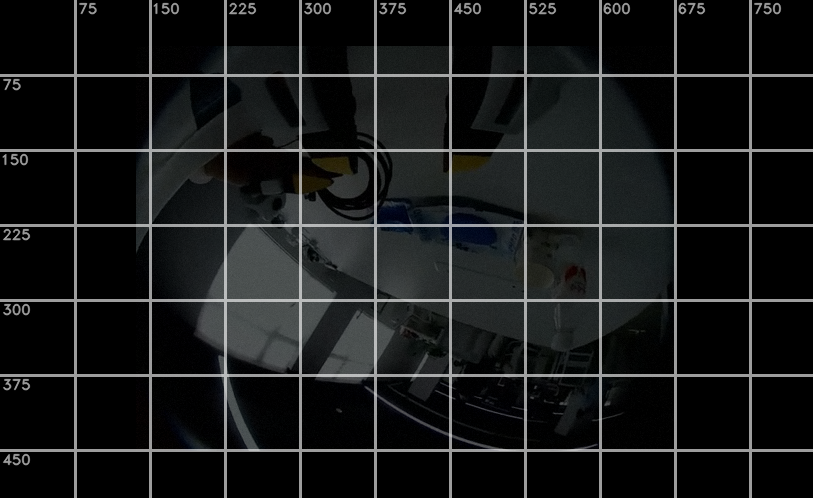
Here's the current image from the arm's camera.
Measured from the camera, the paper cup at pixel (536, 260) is 19.0 cm away.
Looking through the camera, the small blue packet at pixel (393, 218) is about 39.5 cm away.
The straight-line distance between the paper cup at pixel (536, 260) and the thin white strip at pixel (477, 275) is 26.3 cm.
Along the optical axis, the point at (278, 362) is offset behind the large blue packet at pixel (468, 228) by 161.8 cm.
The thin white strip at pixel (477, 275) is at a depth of 44.5 cm.
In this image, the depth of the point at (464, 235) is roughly 32.4 cm.
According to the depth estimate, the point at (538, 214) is 20.9 cm from the camera.
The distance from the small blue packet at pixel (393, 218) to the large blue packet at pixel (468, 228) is 16.9 cm.
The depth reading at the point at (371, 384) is 393.7 cm.
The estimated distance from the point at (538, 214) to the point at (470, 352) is 150.4 cm.
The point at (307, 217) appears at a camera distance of 79.5 cm.
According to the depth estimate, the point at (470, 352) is 129.3 cm from the camera.
